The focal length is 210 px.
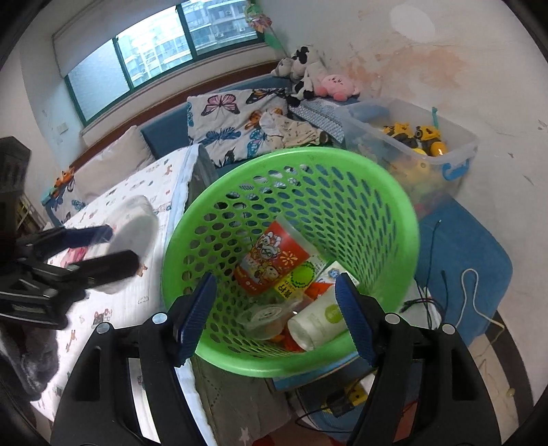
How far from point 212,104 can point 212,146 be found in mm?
251

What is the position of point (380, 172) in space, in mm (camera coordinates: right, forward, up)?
(111, 201, 52)

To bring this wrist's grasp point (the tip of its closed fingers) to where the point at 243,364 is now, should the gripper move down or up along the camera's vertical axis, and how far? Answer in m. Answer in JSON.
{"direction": "down", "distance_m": 0.065}

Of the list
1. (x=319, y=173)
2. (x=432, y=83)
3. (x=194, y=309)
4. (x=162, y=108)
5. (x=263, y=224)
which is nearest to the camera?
(x=194, y=309)

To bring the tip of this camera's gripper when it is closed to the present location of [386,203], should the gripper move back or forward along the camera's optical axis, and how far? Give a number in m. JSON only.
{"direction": "forward", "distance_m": 0.065}

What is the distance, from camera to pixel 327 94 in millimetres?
921

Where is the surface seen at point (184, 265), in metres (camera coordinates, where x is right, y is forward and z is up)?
(-0.110, 0.234, -0.053)

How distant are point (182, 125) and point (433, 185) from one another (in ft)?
4.160

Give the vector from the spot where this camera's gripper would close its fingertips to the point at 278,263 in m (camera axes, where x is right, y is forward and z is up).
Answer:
(0.003, 0.158, -0.022)

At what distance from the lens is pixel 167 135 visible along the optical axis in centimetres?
109.8

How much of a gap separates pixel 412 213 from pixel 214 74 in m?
1.978

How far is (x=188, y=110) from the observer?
103.5cm

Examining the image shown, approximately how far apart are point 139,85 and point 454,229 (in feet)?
8.001

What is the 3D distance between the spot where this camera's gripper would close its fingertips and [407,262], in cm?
9.8

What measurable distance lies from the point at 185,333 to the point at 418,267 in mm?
553

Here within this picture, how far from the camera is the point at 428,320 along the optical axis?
0.342 metres

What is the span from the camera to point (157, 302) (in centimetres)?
20.9

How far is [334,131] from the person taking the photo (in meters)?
0.833

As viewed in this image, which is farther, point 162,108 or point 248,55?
point 248,55

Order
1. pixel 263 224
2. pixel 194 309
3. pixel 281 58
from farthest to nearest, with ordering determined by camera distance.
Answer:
1. pixel 281 58
2. pixel 263 224
3. pixel 194 309

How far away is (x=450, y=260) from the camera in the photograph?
417 mm

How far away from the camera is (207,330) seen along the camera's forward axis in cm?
17.4

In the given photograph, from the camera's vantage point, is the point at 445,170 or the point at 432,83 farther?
the point at 432,83

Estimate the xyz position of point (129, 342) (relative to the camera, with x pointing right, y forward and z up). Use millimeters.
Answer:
(-58, 58, -48)

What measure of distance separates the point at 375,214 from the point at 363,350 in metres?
0.190

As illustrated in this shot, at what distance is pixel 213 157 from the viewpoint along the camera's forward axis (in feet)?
3.436

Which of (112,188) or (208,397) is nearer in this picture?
(208,397)
